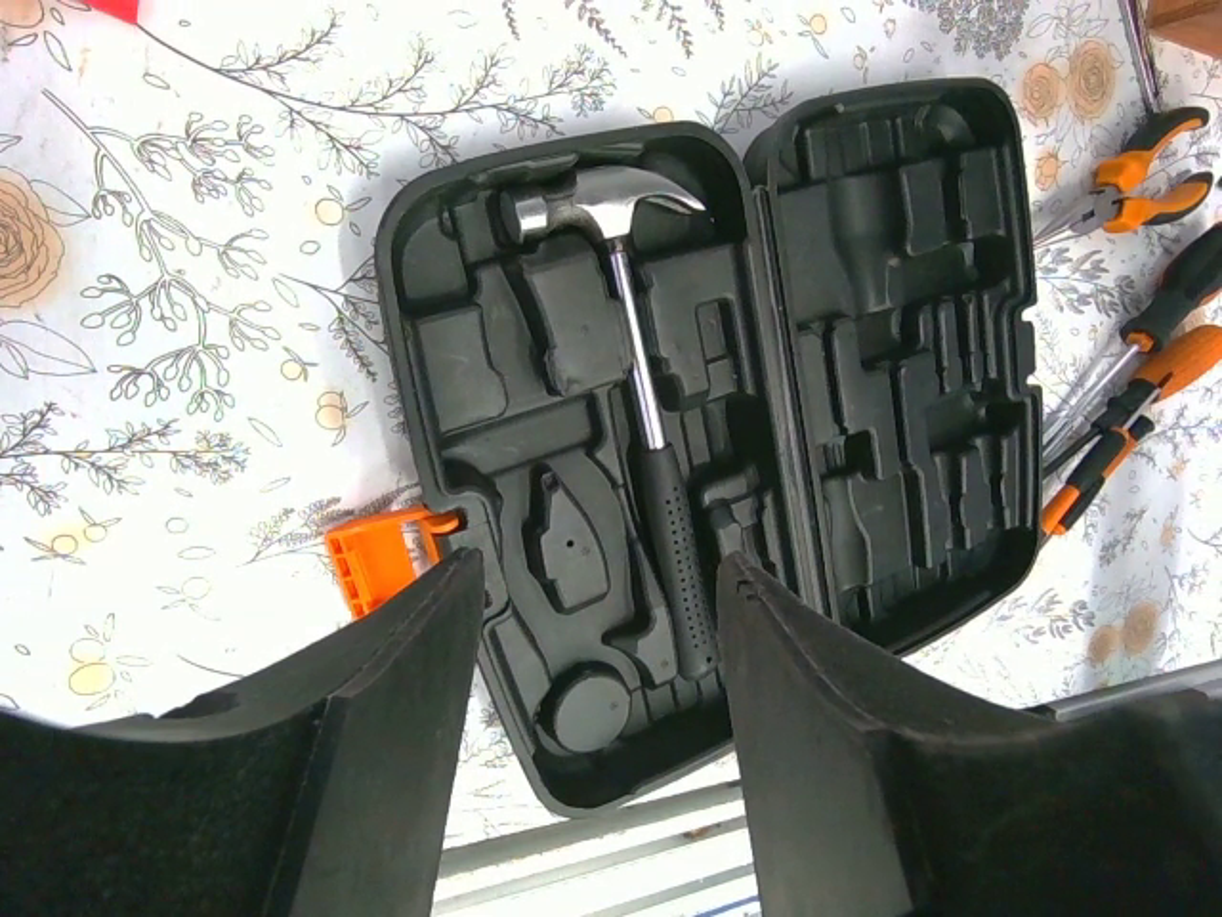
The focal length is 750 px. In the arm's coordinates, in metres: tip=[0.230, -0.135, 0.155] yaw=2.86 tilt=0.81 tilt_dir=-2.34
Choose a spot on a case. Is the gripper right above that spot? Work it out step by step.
Case: pixel (900, 381)
Going straight down, the gripper lands at: (449, 466)
Offset right in the picture ≈ 0.207 m
Offset up in the picture ≈ 0.023 m
Picture right, in the arm's axes = (cos(yaw), sin(yaw)) = (cos(2.86), sin(2.86)) = (-0.961, 0.278)
Picture up, in the arm's axes = (-sin(yaw), cos(yaw)) = (-0.278, -0.961)
Move = offset right * picture right + offset up * picture up = 0.207 * (-0.961, 0.278) + 0.023 * (-0.278, -0.961) = (-0.205, 0.035) m
Goal = tip + move = (0.230, -0.135) + (-0.205, 0.035) = (0.025, -0.100) m
Length of the move = sqrt((-0.205)^2 + 0.035^2) = 0.208 m
Lined up (within 0.02 m)? 0.208 >= 0.02, so no
